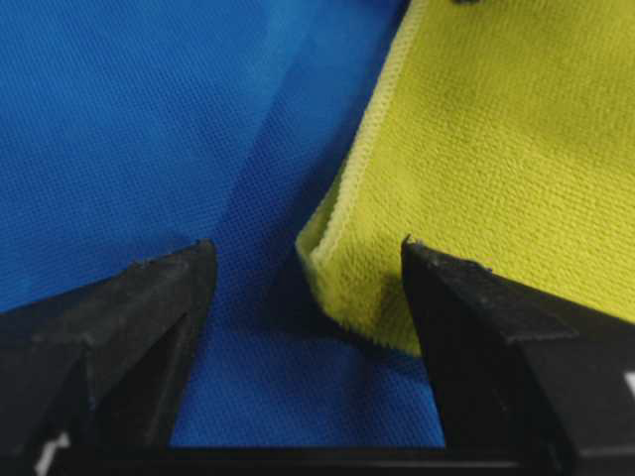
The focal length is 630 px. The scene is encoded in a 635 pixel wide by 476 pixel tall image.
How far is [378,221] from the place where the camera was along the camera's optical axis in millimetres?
166

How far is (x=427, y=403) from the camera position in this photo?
0.521 feet

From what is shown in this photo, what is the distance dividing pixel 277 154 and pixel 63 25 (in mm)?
80

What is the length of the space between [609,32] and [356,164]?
0.097 m

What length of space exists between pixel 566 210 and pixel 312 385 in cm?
8.5

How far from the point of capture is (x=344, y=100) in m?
0.193

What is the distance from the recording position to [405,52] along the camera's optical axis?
192mm

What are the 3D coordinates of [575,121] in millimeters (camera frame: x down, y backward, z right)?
(-33, -186, 80)

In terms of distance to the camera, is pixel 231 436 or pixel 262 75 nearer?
pixel 231 436

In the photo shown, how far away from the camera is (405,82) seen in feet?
0.621

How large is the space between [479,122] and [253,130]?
6.6cm

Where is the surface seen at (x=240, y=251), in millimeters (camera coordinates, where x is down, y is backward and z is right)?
(5, -173, -18)

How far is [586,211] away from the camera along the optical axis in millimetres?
175

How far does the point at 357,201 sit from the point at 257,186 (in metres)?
0.030

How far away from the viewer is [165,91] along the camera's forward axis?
189 mm

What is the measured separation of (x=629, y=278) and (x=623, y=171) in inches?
1.28

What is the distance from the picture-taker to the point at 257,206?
17.9 centimetres

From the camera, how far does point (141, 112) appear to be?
187 millimetres

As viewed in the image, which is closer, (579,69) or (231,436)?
(231,436)

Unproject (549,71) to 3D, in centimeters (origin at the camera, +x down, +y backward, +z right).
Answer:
(-5.0, -19.3, 7.5)
